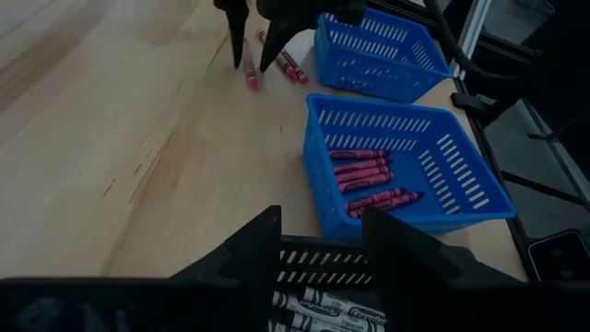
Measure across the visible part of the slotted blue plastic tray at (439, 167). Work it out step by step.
Real span ≈ 15.3 cm
Edges: (307, 168), (480, 157)
Span in the image = √((480 − 307)² + (168 − 157)²) = 173 px
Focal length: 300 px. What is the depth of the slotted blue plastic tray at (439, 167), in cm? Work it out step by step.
Distance from the camera = focal length × real span ÷ span in the image = 300 × 15.3 ÷ 173 = 26.5 cm
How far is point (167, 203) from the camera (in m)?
0.208
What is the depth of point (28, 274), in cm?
16.1
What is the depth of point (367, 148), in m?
0.295
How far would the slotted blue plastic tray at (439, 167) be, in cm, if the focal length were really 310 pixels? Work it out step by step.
Distance from the camera = focal length × real span ÷ span in the image = 310 × 15.3 ÷ 173 = 27.4 cm
